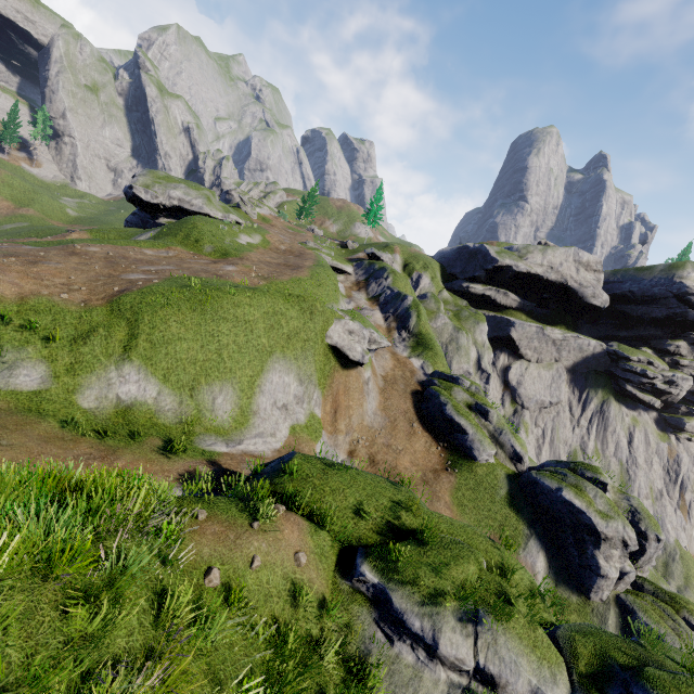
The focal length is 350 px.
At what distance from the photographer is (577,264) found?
54.2m

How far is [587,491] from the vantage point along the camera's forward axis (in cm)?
1958

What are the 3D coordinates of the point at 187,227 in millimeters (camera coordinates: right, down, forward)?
(-15052, -11277, 32656)

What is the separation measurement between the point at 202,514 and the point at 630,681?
10.1 m

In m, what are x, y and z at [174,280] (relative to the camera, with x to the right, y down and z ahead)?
(-9.91, -3.82, 19.88)

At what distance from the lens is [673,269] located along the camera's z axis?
174 ft

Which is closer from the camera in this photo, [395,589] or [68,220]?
[395,589]

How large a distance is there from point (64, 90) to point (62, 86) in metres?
1.08

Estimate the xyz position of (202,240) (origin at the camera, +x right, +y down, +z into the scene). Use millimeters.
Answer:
(-13148, -9701, 31516)

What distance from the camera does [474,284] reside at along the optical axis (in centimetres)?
5519

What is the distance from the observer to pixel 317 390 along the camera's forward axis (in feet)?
70.0

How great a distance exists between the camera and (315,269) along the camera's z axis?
32.3m

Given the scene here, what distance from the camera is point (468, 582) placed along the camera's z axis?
8742 millimetres

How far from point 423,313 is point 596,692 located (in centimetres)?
2984

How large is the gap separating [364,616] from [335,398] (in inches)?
557

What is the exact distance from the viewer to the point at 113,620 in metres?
4.72

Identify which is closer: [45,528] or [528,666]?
[45,528]

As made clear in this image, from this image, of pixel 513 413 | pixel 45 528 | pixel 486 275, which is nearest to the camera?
pixel 45 528

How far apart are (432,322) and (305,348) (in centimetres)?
2937

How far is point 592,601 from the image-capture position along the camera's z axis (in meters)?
18.2

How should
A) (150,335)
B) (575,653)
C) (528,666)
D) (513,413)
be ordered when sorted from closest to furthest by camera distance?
(528,666) → (575,653) → (150,335) → (513,413)

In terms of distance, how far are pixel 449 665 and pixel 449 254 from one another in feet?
199

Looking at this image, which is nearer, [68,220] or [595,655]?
[595,655]
